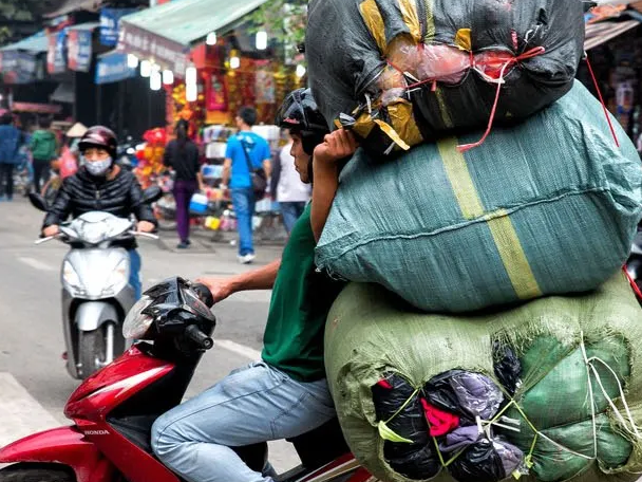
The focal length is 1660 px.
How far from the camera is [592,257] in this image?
456cm

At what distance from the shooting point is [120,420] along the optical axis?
4785mm

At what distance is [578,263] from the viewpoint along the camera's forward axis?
4545 mm

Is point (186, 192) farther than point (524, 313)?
Yes

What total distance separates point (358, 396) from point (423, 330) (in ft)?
0.84

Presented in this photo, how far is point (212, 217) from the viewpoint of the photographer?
26.1m

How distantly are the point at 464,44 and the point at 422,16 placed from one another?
0.45ft

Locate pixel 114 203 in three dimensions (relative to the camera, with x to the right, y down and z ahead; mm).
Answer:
(-1330, -242, 10643)

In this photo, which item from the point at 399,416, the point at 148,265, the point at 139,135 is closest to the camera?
the point at 399,416

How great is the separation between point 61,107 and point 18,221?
17.3m

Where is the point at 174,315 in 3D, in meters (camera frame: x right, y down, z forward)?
(-0.42, 0.21, 4.71)

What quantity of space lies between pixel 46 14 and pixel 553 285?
43.6m

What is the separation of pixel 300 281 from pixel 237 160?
16475 millimetres

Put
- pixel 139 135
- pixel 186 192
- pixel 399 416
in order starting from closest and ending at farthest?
pixel 399 416 → pixel 186 192 → pixel 139 135

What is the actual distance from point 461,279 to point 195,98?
24.0 metres

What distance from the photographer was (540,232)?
453cm

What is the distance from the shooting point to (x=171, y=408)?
487 cm

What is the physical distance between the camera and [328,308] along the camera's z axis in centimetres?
488

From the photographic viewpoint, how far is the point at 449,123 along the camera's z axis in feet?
14.8

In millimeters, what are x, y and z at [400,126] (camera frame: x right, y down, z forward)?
(215, -309, 4500)

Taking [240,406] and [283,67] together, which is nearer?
[240,406]

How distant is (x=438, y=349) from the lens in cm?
449
